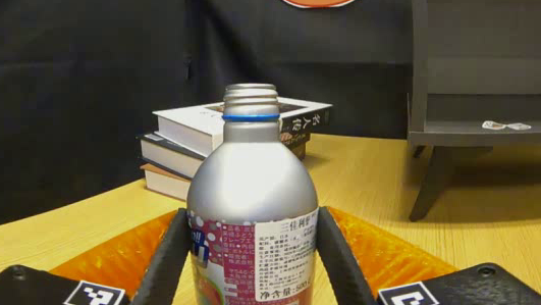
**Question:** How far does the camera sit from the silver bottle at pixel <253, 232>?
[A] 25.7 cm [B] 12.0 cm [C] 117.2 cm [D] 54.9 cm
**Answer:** B

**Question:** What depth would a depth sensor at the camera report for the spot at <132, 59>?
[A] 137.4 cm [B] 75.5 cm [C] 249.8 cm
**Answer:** B

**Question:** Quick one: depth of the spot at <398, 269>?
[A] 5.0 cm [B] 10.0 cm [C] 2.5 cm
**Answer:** B

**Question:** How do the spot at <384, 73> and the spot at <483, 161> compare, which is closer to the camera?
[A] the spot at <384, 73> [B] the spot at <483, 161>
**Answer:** B

